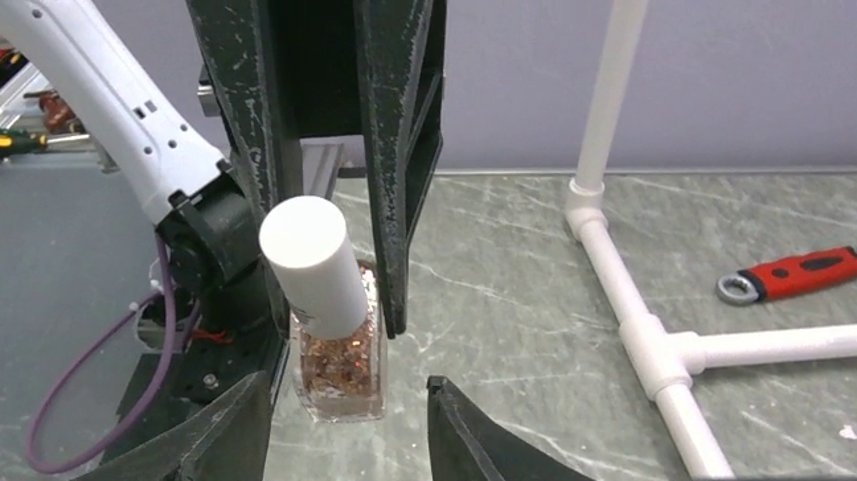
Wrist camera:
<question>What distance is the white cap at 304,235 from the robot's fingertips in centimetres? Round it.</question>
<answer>Distance from the fingertips to the white cap at 304,235: 6 cm.</answer>
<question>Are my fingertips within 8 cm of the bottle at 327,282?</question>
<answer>Yes</answer>
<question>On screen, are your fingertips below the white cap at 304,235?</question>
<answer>Yes.</answer>
